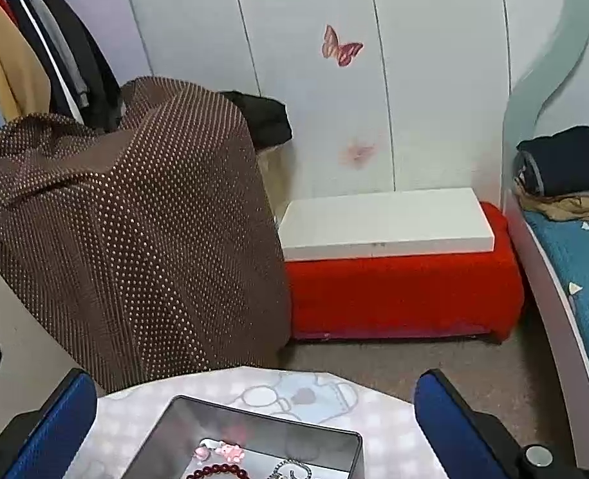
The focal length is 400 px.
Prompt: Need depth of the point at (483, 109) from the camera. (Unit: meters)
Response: Approximately 1.090 m.

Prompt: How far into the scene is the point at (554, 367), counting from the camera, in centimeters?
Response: Approximately 99.7 cm.

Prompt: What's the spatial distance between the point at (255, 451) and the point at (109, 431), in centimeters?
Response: Approximately 15.1 cm.

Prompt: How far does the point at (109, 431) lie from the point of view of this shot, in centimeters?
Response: Approximately 32.1 cm.

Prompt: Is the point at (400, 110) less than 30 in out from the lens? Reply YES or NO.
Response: NO.

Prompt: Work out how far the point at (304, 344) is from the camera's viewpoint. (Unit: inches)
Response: Approximately 51.4 in.

